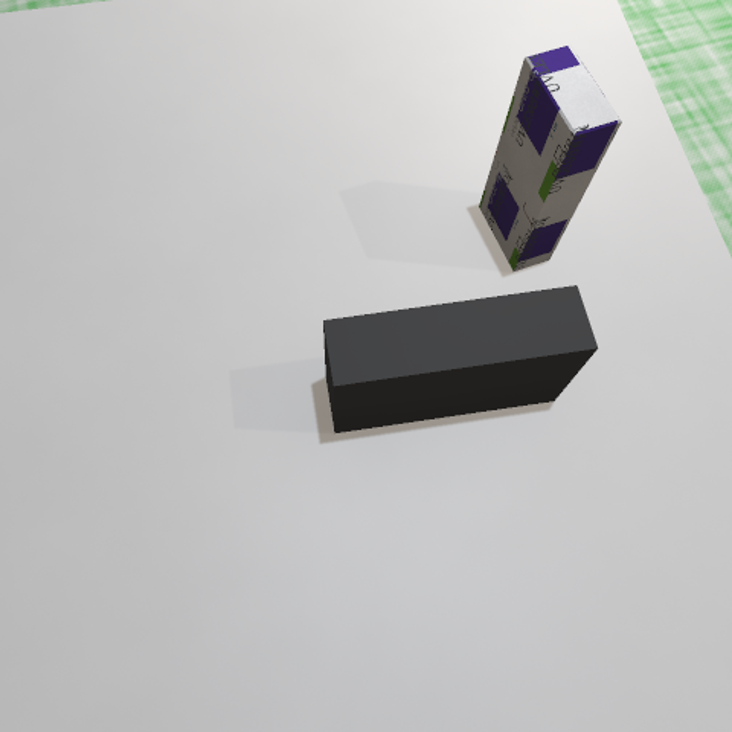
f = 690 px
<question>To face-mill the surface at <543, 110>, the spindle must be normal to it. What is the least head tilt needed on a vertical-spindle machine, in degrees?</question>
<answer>90°</answer>
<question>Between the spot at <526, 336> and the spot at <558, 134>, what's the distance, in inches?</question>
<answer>3 inches</answer>
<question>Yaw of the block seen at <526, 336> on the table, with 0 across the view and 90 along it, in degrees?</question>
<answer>10°</answer>
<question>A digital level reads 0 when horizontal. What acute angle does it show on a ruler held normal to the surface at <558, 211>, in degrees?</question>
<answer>0°</answer>
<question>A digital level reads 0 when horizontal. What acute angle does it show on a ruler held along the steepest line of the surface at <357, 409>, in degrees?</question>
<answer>90°</answer>
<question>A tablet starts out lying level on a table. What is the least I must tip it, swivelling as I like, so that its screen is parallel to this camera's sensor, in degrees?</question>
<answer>23°</answer>
